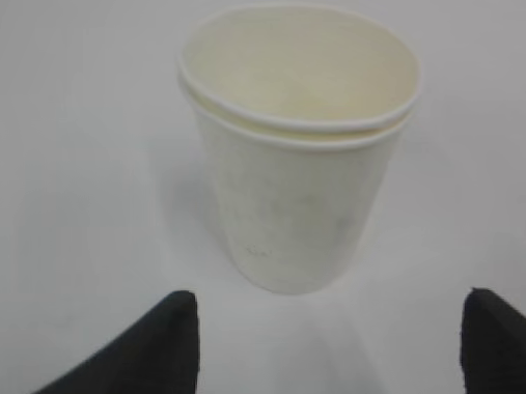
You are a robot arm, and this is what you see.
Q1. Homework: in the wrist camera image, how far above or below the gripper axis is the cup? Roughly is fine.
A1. Approximately 4 centimeters up.

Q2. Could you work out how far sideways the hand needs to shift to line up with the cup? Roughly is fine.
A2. 1 centimeter left, approximately.

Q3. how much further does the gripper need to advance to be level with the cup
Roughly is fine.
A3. Approx. 9 centimeters.

